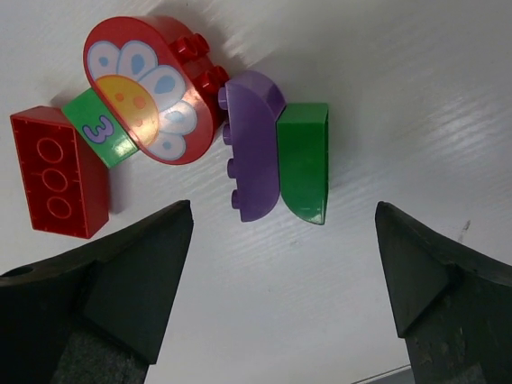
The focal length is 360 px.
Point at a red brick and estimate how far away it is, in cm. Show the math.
Position in the image: (59, 182)
Endpoints: (51, 107), (76, 236)
Size in the image = sqrt((76 - 51)^2 + (236 - 107)^2) = 131 px
Actual size: about 6.8 cm
Distance from the camera = focal length * actual size / size in the image = 360 * 6.8 / 131 = 18.7 cm
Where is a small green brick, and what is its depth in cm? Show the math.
Position in the image: (97, 126)
Endpoints: (75, 98), (123, 159)
Size in the image = sqrt((123 - 75)^2 + (159 - 98)^2) = 78 px
Actual size: about 3.1 cm
Distance from the camera = focal length * actual size / size in the image = 360 * 3.1 / 78 = 14.3 cm
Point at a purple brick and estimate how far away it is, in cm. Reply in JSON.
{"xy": [252, 157], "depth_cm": 15.0}
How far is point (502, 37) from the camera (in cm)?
15.0
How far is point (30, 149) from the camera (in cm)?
16.7
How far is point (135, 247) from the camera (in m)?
0.098
